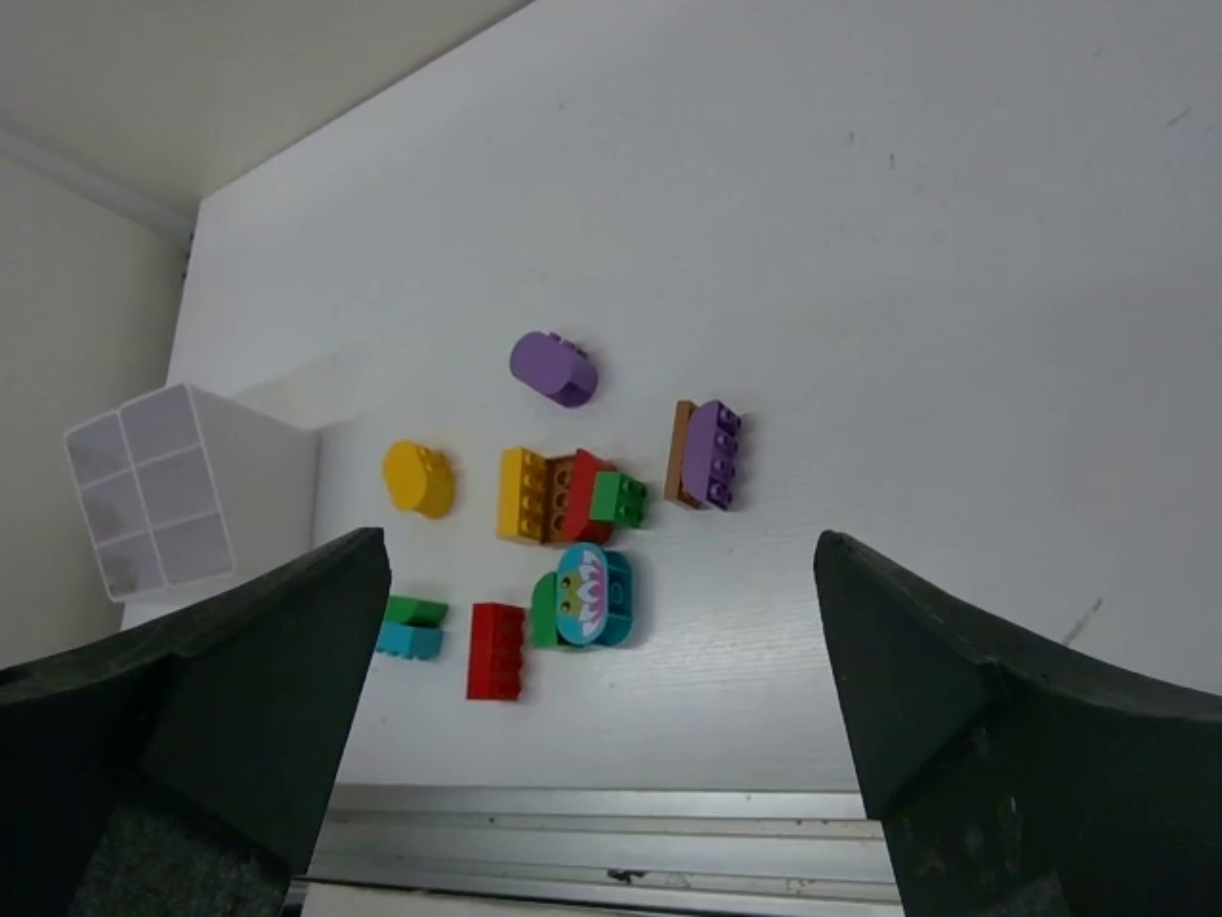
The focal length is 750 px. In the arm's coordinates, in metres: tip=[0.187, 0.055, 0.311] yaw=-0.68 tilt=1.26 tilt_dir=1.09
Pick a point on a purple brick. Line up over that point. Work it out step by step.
Purple brick: at (545, 362)
Going straight down, the gripper lands at: (918, 650)
Gap right in the picture ≈ -0.224 m
Gap up in the picture ≈ 0.204 m
Picture right, in the arm's axes = (cos(yaw), sin(yaw)) = (cos(-0.68), sin(-0.68)) = (0.778, -0.629)
Picture up, in the arm's axes = (-sin(yaw), cos(yaw)) = (0.629, 0.778)
Move = gap right · picture right + gap up · picture up = -0.224 · (0.778, -0.629) + 0.204 · (0.629, 0.778) = (-0.046, 0.300) m
New position = tip + move = (0.187, 0.055) + (-0.046, 0.300) = (0.141, 0.355) m
Length of the move = √((-0.046)² + 0.300²) = 0.304 m
Lined up to begin with (within 0.02 m)? 0.304 ≥ 0.02, so no
